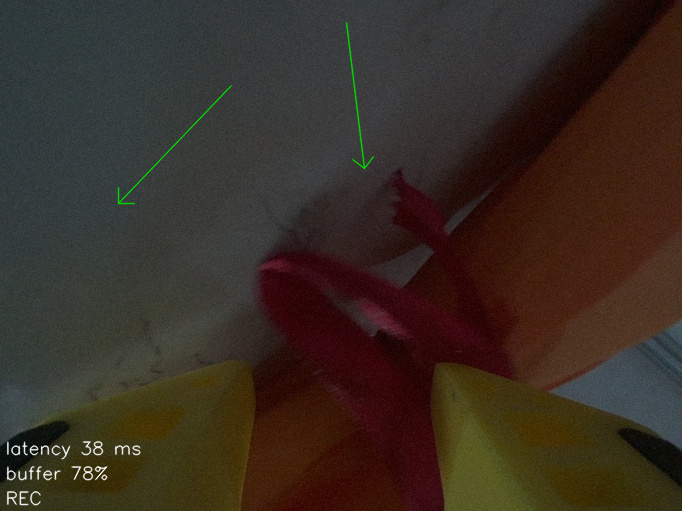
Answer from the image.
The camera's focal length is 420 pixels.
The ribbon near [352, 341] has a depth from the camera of 9 cm.
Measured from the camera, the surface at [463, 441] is 8 cm away.
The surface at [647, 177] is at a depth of 9 cm.
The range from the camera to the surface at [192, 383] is 8 cm.
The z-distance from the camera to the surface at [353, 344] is 9 cm.
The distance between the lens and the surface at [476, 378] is 8 cm.
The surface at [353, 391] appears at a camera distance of 9 cm.
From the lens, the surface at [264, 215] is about 7 cm away.
